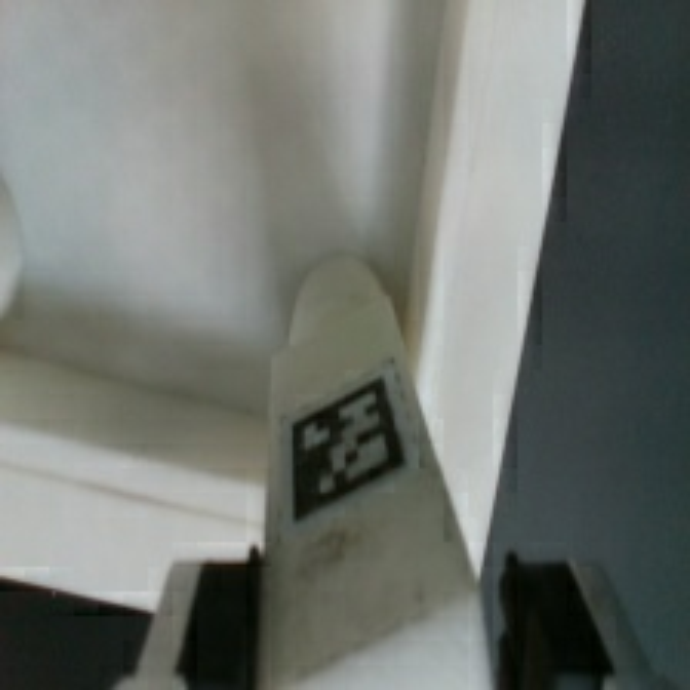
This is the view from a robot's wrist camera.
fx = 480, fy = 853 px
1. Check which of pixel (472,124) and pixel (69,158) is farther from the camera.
pixel (69,158)
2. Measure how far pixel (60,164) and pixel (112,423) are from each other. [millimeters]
45 mm
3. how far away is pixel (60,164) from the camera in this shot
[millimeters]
142 mm
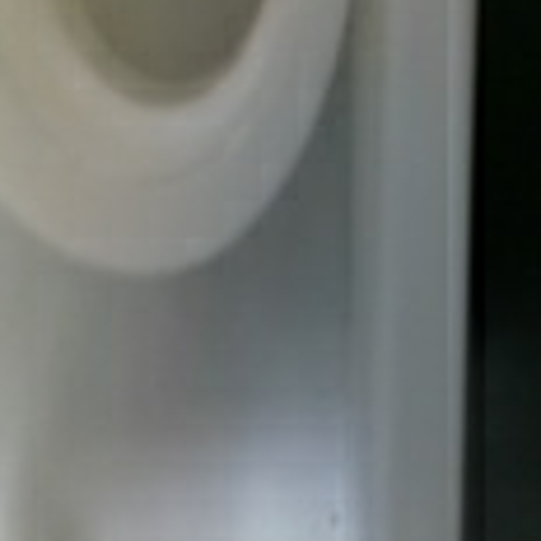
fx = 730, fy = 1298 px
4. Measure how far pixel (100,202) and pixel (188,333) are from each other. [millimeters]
13 mm
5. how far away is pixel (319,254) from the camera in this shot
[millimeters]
87 mm
